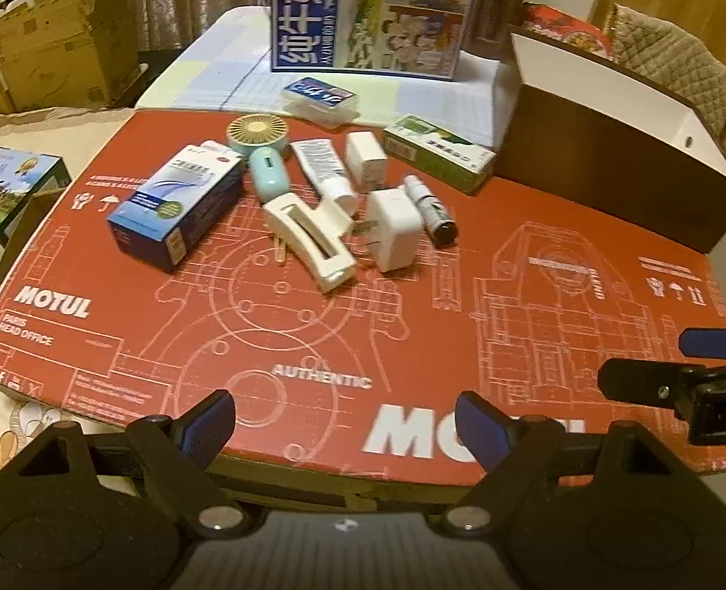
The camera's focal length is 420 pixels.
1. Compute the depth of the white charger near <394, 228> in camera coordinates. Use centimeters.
31.0 centimeters
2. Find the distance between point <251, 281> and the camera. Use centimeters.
33.1 centimeters
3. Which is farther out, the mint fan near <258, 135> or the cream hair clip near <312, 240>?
the mint fan
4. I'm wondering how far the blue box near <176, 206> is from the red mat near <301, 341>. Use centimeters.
15.1 centimeters
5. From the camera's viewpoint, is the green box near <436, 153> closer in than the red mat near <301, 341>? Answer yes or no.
no
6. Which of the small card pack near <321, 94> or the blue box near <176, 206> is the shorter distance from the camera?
the blue box
